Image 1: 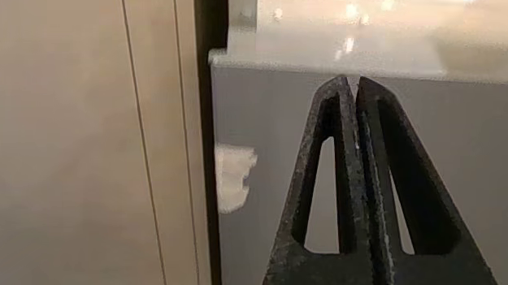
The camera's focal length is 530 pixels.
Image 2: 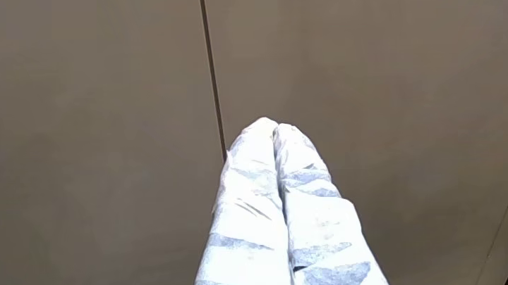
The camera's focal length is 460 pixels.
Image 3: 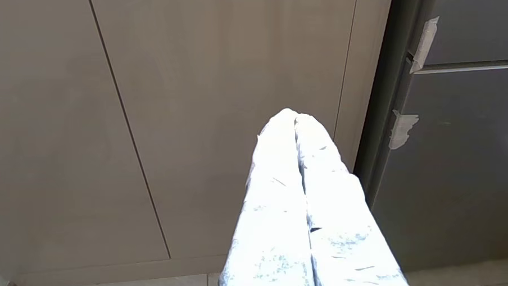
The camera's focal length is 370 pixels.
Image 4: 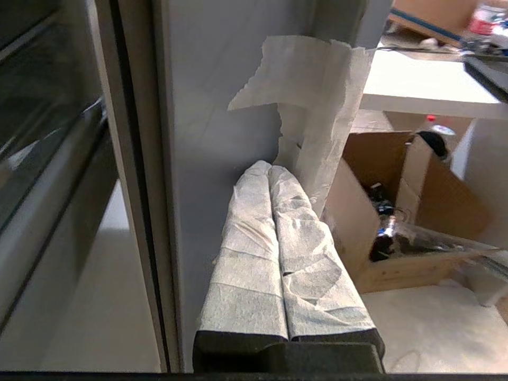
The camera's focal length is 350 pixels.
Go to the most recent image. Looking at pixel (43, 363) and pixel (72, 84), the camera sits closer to pixel (43, 363).
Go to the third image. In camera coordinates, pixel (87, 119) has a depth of 78.1 cm.
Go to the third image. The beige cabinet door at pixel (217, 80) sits 74.8 cm from the camera.
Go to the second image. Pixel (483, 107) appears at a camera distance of 65.6 cm.
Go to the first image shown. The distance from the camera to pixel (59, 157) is 68.0 cm.
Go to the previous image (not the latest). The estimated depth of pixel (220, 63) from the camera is 72.3 cm.
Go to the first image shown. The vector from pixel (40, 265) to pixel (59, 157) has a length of 23.2 cm.
